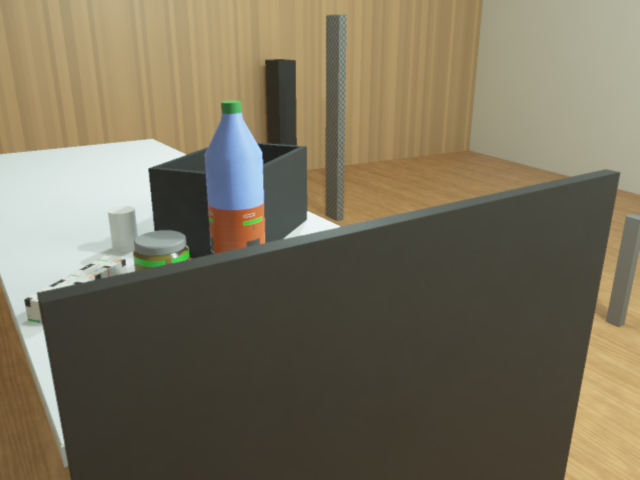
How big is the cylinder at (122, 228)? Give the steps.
True size ≈ 9.0 cm
Edge pixels: (120, 206), (126, 251)
Size in pixels = √((126 - 120)² + (251 - 206)²) = 45 px
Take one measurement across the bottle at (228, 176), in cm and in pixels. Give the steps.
True size ≈ 8.5 cm
Edge pixels: (206, 178), (262, 175)
Size in pixels = √((262 - 206)² + (178 - 175)²) = 56 px
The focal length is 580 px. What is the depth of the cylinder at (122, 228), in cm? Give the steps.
Depth = focal length · true size / size in pixels = 580 · 9.0 / 45 = 116.0 cm
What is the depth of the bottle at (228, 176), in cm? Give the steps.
Depth = focal length · true size / size in pixels = 580 · 8.5 / 56 = 88.0 cm
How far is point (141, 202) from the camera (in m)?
1.468
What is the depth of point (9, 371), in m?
1.939
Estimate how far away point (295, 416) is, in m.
0.551
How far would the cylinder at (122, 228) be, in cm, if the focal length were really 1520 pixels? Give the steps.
Depth = focal length · true size / size in pixels = 1520 · 9.0 / 45 = 304.0 cm
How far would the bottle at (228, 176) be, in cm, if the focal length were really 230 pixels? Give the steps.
Depth = focal length · true size / size in pixels = 230 · 8.5 / 56 = 34.9 cm
